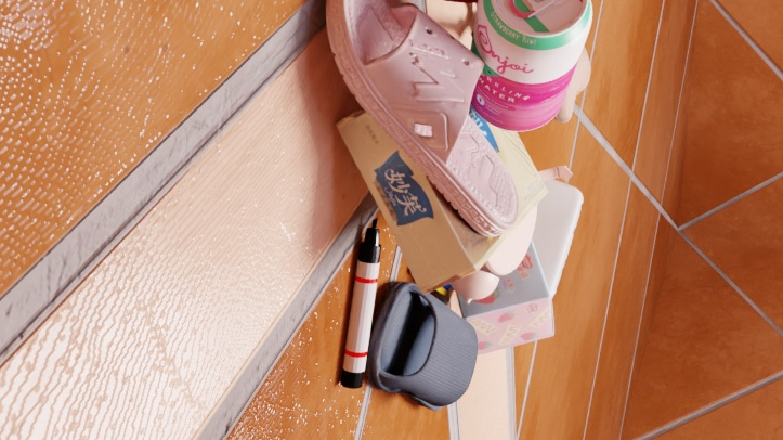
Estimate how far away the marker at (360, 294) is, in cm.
84.8
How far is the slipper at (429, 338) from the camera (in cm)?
98.1
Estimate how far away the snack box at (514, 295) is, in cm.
107.4
